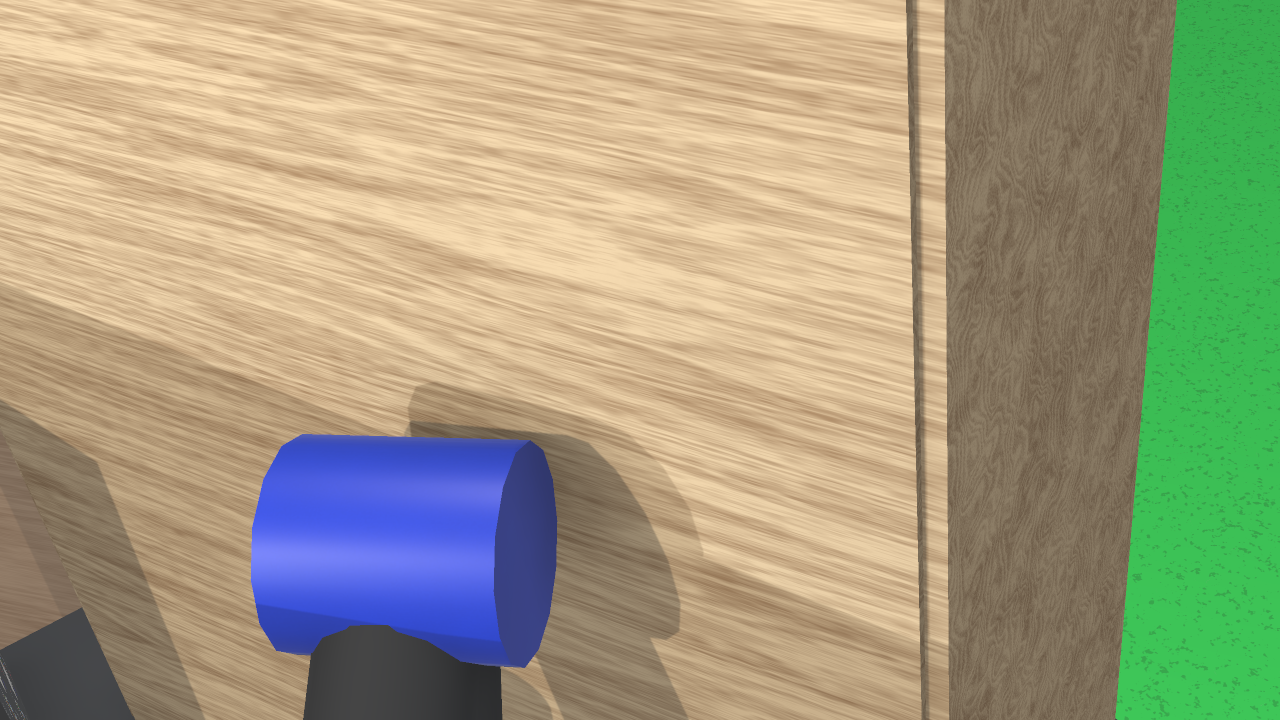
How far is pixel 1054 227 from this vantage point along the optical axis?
1.629 ft

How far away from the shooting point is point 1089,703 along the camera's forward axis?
2.362 feet

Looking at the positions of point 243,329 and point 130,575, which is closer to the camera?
point 243,329

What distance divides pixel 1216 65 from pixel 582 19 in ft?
8.623

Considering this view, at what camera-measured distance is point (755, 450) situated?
49.5cm

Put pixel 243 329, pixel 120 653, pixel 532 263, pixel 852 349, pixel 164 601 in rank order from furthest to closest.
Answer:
pixel 120 653 → pixel 164 601 → pixel 243 329 → pixel 532 263 → pixel 852 349

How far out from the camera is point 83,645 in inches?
37.48

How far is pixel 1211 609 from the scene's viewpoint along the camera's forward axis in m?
1.836

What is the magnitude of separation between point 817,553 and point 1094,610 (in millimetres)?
226

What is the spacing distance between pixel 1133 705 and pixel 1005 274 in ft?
4.601

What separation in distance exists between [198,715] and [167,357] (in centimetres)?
27.2

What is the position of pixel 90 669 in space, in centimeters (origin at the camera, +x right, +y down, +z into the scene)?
(-31.7, 17.8, 93.5)

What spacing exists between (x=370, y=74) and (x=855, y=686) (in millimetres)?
251

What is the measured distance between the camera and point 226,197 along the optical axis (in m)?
0.564

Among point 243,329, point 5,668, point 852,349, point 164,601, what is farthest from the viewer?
point 5,668

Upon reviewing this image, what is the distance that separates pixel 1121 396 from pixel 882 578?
18.2 centimetres

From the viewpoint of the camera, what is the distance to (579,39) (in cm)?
43.6

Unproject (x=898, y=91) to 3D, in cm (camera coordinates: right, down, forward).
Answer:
(6.2, -6.5, 39.2)

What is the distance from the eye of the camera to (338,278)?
557 mm

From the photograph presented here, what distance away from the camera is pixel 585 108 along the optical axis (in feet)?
1.476

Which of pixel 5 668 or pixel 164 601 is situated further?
pixel 5 668

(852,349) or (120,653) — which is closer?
(852,349)

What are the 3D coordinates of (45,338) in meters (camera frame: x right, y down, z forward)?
(-0.254, -0.009, 0.694)
